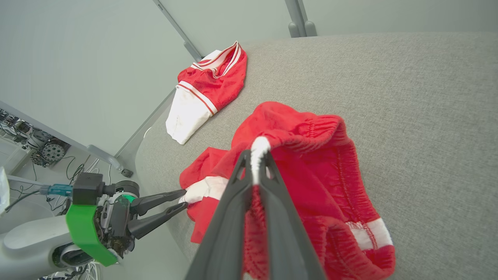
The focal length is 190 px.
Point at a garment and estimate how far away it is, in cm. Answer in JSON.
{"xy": [210, 84], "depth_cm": 37.1}
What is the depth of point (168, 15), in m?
1.013
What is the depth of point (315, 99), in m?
0.255
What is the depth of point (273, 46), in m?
0.387
